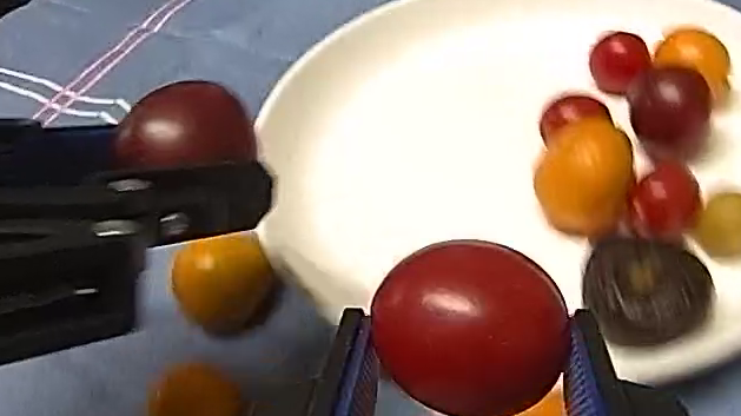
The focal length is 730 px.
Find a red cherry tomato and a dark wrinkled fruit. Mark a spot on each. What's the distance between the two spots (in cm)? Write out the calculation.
Red cherry tomato: at (469, 321), depth ≈ 10.7 cm
Dark wrinkled fruit: at (646, 294), depth ≈ 22.7 cm
Difference in the image plane ≈ 6.1 cm
Depth difference = 22.7 − 10.7 = 12.0 cm
Distance = √(difference in the image plane² + depth difference²) = √(6.1² + 12.0²) = 13.5 cm
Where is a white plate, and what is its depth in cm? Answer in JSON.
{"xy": [397, 139], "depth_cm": 33.6}
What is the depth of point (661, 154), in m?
0.30
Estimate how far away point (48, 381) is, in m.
0.25
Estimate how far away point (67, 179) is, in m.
0.18
